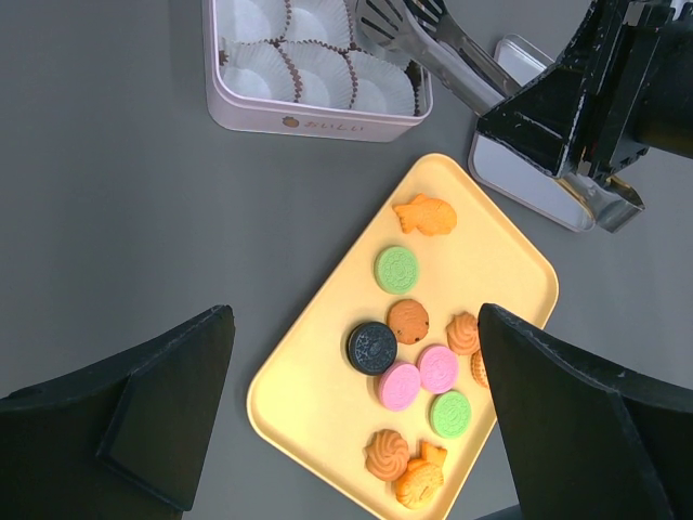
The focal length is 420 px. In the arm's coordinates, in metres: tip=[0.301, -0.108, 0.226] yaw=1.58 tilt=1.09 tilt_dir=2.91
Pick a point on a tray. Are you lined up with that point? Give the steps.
Tray: at (316, 408)
Going straight down, the gripper lands at: (249, 324)
Gap right in the picture: about 0.058 m
Gap up in the picture: about -0.069 m
Picture right, in the arm's axes = (cos(yaw), sin(yaw)) = (cos(1.58), sin(1.58)) = (-0.009, 1.000)
Picture up, in the arm's axes = (-sin(yaw), cos(yaw)) = (-1.000, -0.009)
Move = gap right * picture right + gap up * picture up = 0.058 * (-0.009, 1.000) + (-0.069) * (-1.000, -0.009) = (0.068, 0.059) m
New position = tip + move = (0.301, -0.108) + (0.068, 0.059) = (0.369, -0.049) m
Length of the move = sqrt(0.068^2 + 0.059^2) = 0.090 m
Lined up (within 0.02 m)? 0.090 >= 0.02, so no
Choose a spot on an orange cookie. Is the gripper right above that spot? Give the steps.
Orange cookie: at (462, 329)
Going straight down, the gripper lands at: (249, 324)
Gap right in the picture: about 0.201 m
Gap up in the picture: about -0.004 m
Picture right, in the arm's axes = (cos(yaw), sin(yaw)) = (cos(1.58), sin(1.58)) = (-0.009, 1.000)
Picture up, in the arm's axes = (-sin(yaw), cos(yaw)) = (-1.000, -0.009)
Move = gap right * picture right + gap up * picture up = 0.201 * (-0.009, 1.000) + (-0.004) * (-1.000, -0.009) = (0.002, 0.201) m
New position = tip + move = (0.301, -0.108) + (0.002, 0.201) = (0.303, 0.093) m
Length of the move = sqrt(0.002^2 + 0.201^2) = 0.201 m
Lined up (within 0.02 m)? 0.201 >= 0.02, so no
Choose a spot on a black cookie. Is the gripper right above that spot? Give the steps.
Black cookie: at (371, 349)
Going straight down, the gripper lands at: (249, 324)
Gap right in the picture: about 0.102 m
Gap up in the picture: about -0.020 m
Picture right, in the arm's axes = (cos(yaw), sin(yaw)) = (cos(1.58), sin(1.58)) = (-0.009, 1.000)
Picture up, in the arm's axes = (-sin(yaw), cos(yaw)) = (-1.000, -0.009)
Move = gap right * picture right + gap up * picture up = 0.102 * (-0.009, 1.000) + (-0.020) * (-1.000, -0.009) = (0.019, 0.102) m
New position = tip + move = (0.301, -0.108) + (0.019, 0.102) = (0.320, -0.006) m
Length of the move = sqrt(0.019^2 + 0.102^2) = 0.104 m
Lined up (within 0.02 m)? 0.104 >= 0.02, so no
